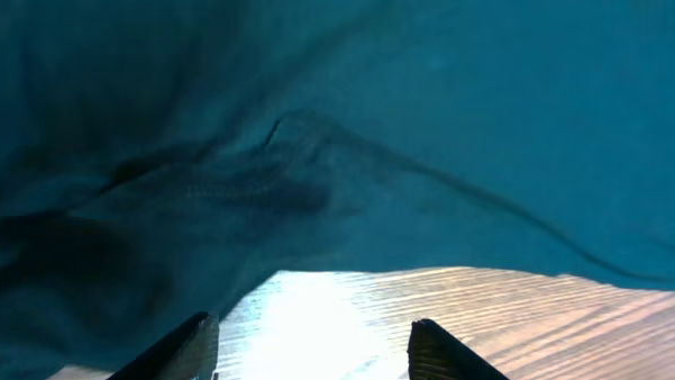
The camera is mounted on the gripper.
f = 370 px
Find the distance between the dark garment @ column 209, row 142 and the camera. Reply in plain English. It's 15.1 cm away.
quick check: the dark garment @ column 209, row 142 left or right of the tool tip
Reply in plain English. Left, no doubt.
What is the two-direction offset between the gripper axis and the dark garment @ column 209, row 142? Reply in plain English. Move 4.4 cm to the left and 2.8 cm up.
